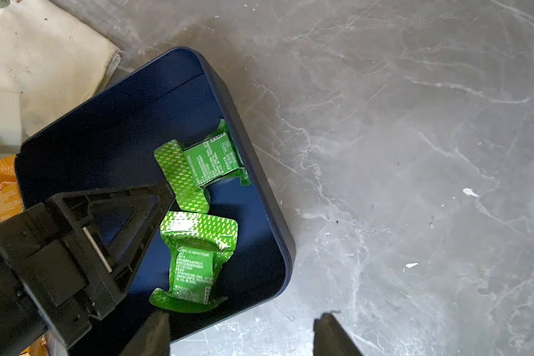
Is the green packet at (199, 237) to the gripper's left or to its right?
left
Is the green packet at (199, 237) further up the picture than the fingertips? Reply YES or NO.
YES
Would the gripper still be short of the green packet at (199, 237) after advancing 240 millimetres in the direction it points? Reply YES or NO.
NO
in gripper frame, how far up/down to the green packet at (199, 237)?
down 83 millimetres
